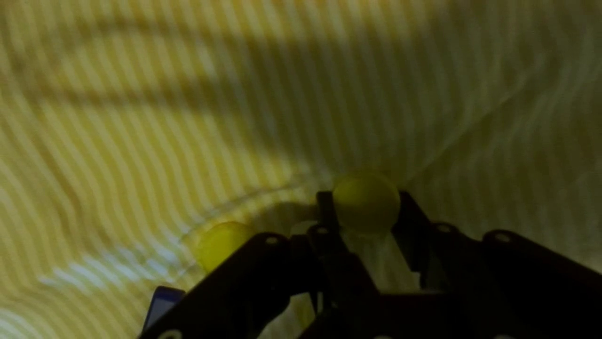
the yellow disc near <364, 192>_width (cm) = 2.9
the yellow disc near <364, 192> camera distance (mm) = 151
